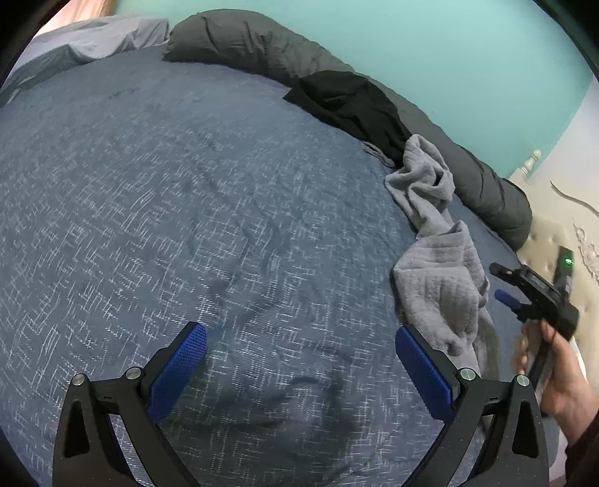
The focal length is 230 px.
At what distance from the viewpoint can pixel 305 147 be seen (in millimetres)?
413

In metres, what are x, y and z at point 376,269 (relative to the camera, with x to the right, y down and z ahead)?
(0.100, 0.021, 0.308)

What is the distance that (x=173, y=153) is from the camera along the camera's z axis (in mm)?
248

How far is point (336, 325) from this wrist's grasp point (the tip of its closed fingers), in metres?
0.12

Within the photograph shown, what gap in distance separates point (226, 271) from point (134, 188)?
13.7 centimetres

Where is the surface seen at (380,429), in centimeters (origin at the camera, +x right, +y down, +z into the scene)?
(8.0, 18.0, 17.9)

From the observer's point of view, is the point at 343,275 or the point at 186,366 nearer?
the point at 186,366

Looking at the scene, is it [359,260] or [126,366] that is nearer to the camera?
[126,366]

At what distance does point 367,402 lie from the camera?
19.5 centimetres

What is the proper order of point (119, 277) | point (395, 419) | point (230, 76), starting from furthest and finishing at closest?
point (230, 76) → point (395, 419) → point (119, 277)

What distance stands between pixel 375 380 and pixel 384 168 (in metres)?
0.53

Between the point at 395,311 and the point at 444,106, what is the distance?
107.8 centimetres

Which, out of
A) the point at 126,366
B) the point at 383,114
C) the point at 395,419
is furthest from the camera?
the point at 383,114

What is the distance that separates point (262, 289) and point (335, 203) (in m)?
0.19

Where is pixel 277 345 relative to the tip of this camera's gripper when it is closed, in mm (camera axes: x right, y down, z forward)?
(-22, 45, 63)

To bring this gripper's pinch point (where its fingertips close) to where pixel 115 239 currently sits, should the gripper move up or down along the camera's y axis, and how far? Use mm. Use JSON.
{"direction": "up", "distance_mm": 48}

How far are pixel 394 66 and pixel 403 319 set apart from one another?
1.03m

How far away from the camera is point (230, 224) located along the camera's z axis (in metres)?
0.24

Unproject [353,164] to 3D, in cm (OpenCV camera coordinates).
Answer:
(11.2, -19.5, 47.4)

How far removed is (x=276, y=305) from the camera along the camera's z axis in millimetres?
215

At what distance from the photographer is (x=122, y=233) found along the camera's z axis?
163 millimetres

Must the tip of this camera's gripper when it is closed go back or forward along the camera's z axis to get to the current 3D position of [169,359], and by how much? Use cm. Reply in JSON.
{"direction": "back", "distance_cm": 5.3}

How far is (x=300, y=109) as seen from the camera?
0.55 metres

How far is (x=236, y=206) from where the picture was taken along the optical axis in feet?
0.83

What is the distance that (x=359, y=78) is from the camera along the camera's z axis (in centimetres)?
60.8

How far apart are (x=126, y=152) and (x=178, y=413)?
0.29 meters

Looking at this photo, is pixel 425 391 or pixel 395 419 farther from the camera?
pixel 395 419
